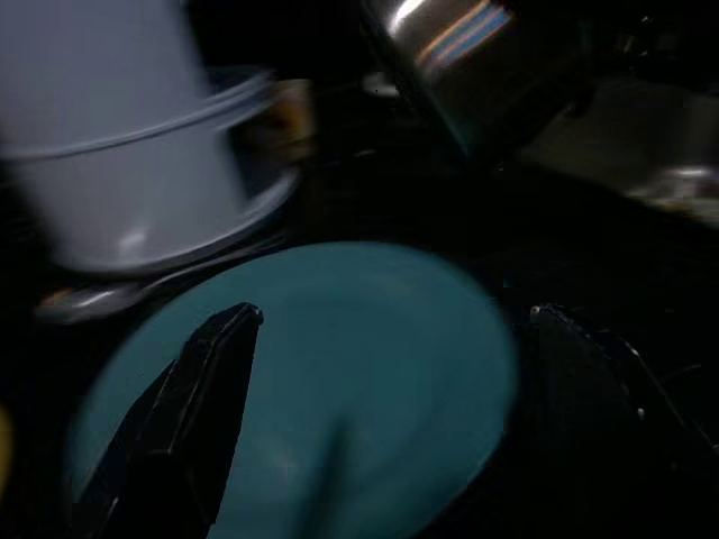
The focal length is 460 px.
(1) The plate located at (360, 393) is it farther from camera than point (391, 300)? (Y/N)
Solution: N
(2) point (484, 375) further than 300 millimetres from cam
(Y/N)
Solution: N
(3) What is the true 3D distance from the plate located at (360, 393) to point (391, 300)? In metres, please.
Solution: Roughly 0.070 metres in a straight line.
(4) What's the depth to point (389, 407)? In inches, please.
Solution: Around 8.2 inches.
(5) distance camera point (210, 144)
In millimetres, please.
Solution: 352 millimetres, roughly.
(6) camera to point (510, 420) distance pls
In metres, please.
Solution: The camera is 0.195 metres from point (510, 420).
